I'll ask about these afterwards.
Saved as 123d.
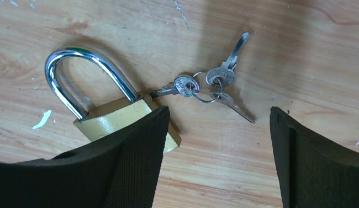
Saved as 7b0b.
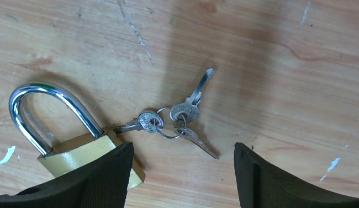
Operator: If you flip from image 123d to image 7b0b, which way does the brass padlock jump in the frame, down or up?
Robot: Down.
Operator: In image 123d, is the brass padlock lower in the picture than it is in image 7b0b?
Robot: No.
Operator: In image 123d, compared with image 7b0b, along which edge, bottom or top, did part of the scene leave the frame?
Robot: Top.
